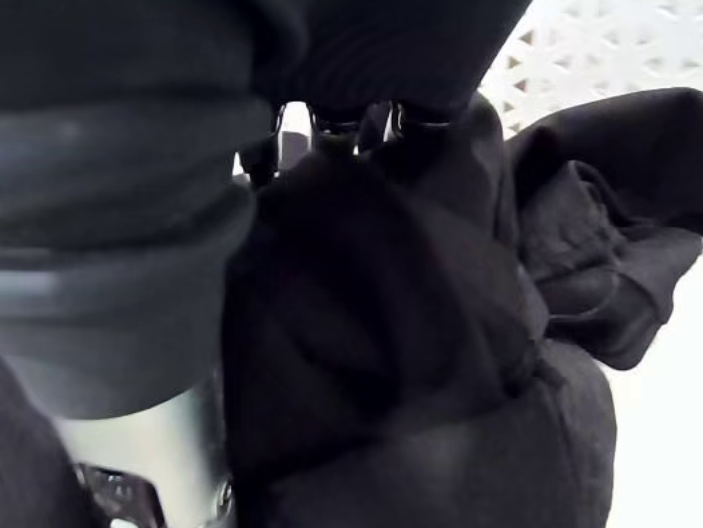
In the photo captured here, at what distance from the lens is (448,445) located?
0.096m

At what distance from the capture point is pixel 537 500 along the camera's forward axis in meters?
0.100

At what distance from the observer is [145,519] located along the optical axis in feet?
0.226

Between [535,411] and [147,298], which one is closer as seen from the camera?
[147,298]

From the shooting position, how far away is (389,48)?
0.062m

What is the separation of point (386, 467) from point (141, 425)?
0.052 meters

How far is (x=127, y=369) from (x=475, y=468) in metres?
0.078

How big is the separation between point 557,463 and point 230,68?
115 millimetres

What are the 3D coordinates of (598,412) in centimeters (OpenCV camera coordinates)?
(7.8, 4.7, 13.4)

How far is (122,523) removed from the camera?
6.9 cm

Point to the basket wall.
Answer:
(636, 8)

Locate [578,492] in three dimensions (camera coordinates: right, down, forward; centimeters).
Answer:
(5.9, 6.0, 10.9)

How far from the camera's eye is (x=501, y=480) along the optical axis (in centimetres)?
9.6

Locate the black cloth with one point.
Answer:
(424, 368)

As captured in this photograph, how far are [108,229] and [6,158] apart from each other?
0.012 m

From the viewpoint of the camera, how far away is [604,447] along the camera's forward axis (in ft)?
0.428

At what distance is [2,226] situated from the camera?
4.4 cm

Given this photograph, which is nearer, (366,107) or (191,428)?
(191,428)

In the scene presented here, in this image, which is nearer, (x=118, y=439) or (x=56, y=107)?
(x=56, y=107)
